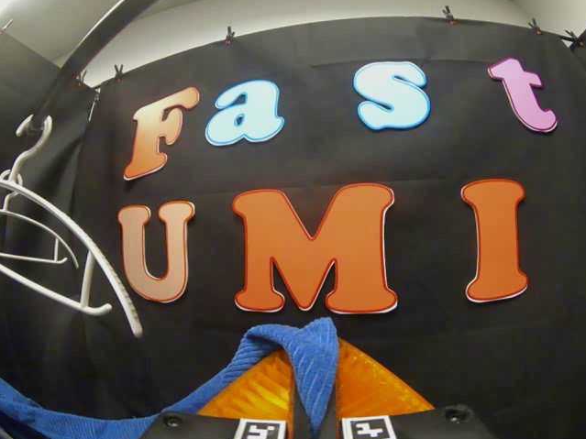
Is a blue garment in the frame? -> Yes
